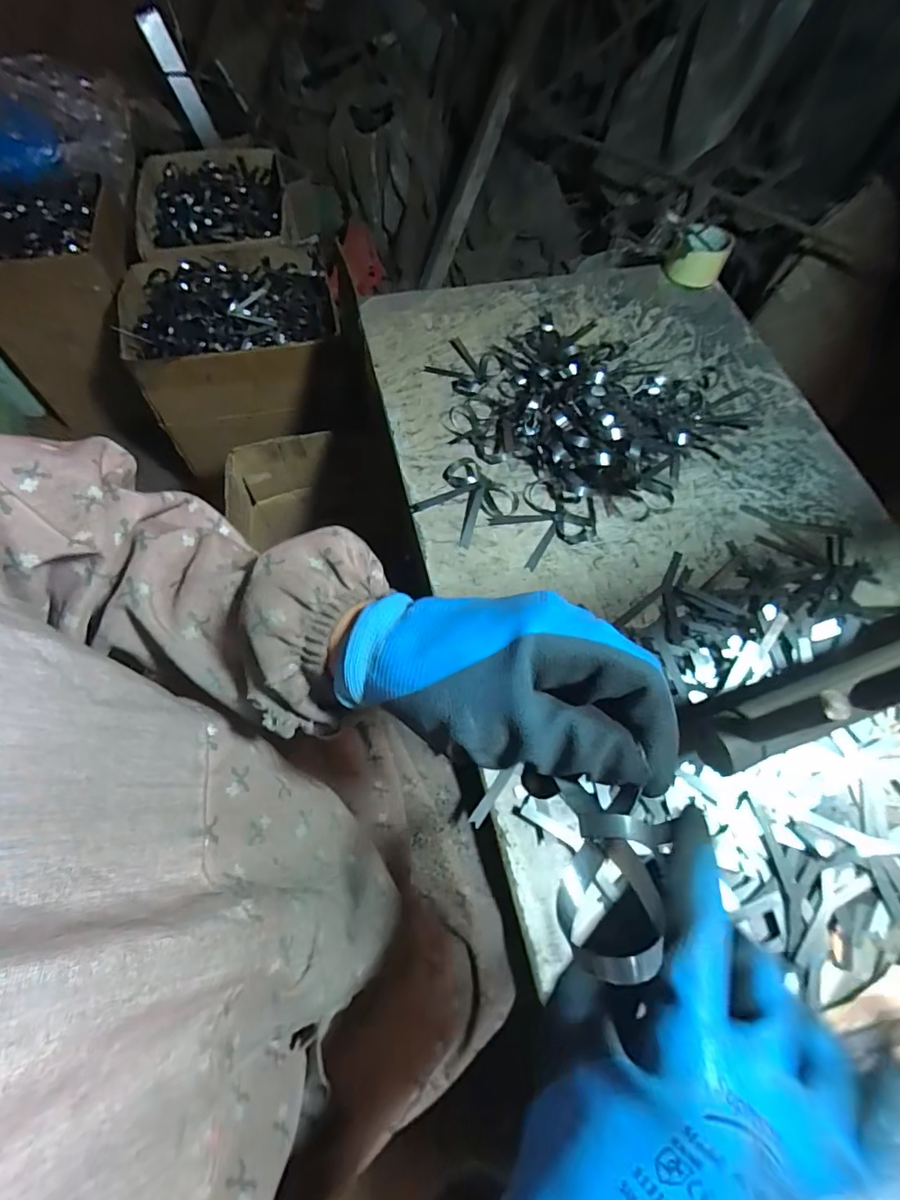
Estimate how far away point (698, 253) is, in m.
0.719
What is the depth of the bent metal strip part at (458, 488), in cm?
55.2
